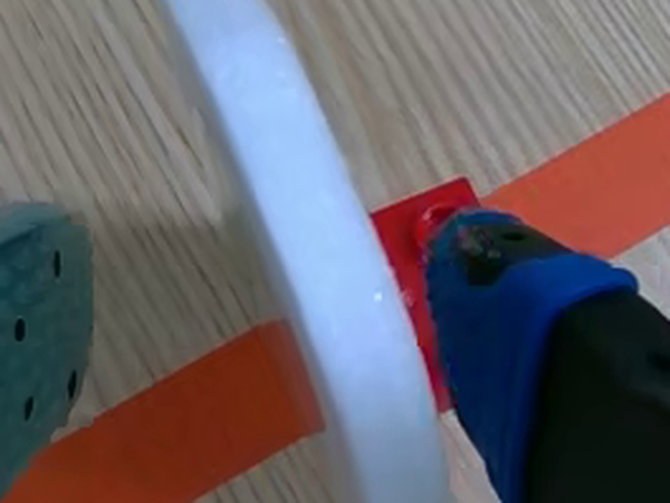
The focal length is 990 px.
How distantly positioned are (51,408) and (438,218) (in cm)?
7.1

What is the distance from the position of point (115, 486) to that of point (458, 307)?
0.069 m

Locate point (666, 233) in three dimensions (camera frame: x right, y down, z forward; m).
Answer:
(0.057, -0.003, 0.170)

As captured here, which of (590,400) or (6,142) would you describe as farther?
(6,142)

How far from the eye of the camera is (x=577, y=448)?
110 mm

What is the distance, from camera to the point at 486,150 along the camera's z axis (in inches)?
6.86

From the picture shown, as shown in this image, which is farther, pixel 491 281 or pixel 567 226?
pixel 567 226

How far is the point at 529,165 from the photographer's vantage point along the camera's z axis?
0.568 ft

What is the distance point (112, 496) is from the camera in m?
0.165

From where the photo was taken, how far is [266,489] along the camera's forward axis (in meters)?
0.164

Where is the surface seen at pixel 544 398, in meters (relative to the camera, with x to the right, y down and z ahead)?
(0.025, 0.017, 0.118)

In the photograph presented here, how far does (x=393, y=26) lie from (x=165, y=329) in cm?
6.8

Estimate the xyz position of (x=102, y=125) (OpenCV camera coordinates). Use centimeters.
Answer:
(-4.2, -2.3, 17.9)

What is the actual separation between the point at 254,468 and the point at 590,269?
7.4 centimetres

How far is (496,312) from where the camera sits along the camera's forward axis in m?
0.122

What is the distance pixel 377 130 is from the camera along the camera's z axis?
176mm

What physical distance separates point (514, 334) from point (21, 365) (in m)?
0.064

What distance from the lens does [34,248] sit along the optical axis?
13.0 centimetres

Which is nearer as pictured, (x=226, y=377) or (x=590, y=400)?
(x=590, y=400)

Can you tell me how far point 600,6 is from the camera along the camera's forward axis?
17.9 centimetres
